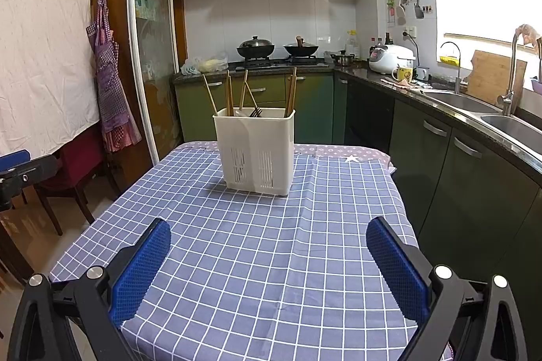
In this picture, how far from the camera is the white utensil holder at pixel <255, 146> (cm)? Digits only.
Answer:
43.1
In this picture, how far from the camera is the blue checked cloth at pixel <268, 302> (cm)? Digits only.
Answer:
26.1
What's the white utensil holder at pixel <255, 146>'s width (cm)? Digits only.
Answer:
14.1
